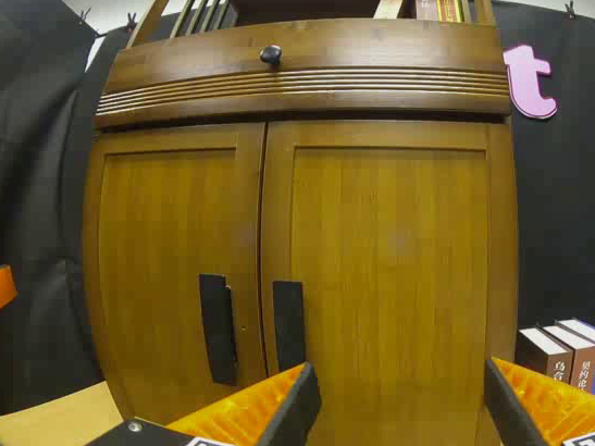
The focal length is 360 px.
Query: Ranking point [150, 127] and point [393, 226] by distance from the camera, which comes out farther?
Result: point [150, 127]
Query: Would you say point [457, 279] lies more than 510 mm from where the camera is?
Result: no
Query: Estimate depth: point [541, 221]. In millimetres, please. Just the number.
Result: 774
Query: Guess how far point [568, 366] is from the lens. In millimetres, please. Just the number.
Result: 334
